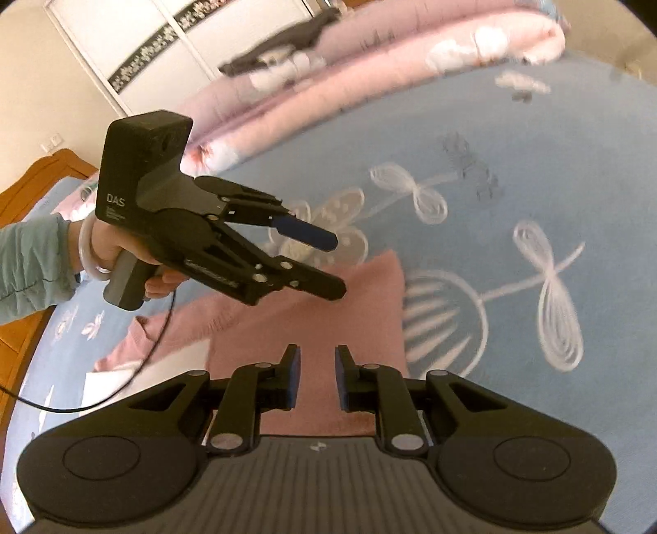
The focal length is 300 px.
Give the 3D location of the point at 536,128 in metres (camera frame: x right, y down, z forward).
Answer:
(0.265, -0.186, 0.264)

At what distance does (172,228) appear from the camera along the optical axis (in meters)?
0.17

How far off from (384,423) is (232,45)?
2.34 metres

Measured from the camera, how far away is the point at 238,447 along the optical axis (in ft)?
0.18

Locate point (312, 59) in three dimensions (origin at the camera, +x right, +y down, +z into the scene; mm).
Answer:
(-11, -445, 495)

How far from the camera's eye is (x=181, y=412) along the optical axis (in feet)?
0.21

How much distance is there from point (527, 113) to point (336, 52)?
15.31 inches

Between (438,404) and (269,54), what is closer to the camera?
(438,404)

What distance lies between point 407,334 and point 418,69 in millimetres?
547

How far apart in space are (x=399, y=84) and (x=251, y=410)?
0.63 metres

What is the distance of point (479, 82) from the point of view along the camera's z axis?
15.88 inches

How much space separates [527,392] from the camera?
0.460 ft

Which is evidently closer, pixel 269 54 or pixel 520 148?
pixel 520 148

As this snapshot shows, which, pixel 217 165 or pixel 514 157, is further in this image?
pixel 217 165

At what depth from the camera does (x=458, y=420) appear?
59 mm

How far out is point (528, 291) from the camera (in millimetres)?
175

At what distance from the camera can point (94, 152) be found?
1.53 metres
